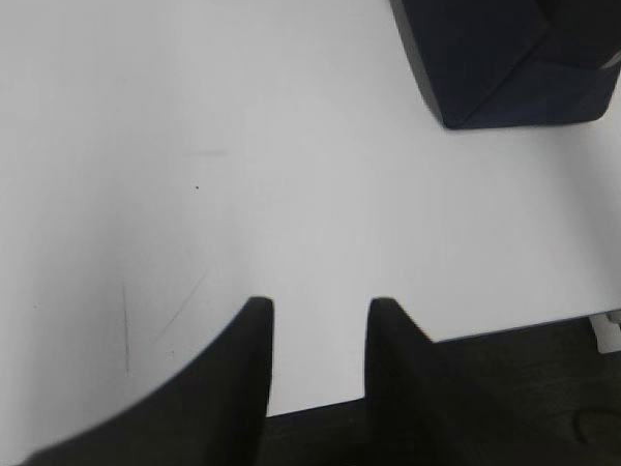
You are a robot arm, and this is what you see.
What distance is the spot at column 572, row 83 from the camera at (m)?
Roughly 0.350 metres from the viewpoint.
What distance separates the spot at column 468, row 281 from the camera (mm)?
It's about 356 millimetres away.
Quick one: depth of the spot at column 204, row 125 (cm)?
That's 38.2 centimetres.
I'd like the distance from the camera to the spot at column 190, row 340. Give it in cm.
Looks like 32.3 centimetres.
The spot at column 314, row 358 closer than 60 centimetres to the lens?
Yes.
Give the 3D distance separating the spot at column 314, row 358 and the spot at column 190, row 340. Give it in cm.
Roughly 7.8 centimetres in a straight line.
